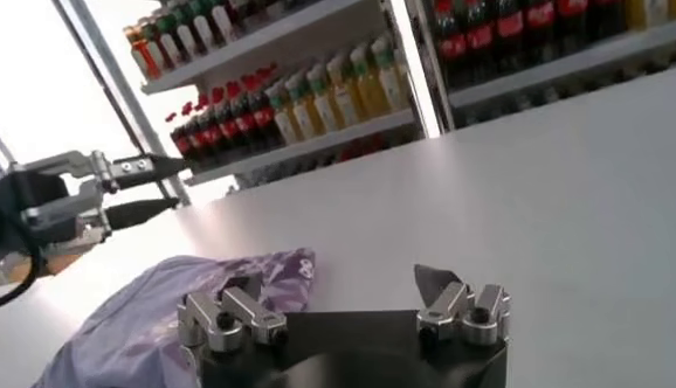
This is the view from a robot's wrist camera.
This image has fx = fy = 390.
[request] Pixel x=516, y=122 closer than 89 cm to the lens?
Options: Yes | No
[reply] Yes
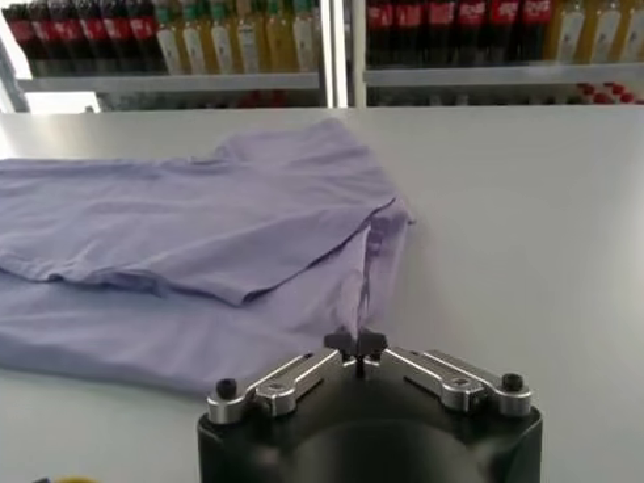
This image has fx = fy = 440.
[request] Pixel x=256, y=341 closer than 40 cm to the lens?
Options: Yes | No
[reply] Yes
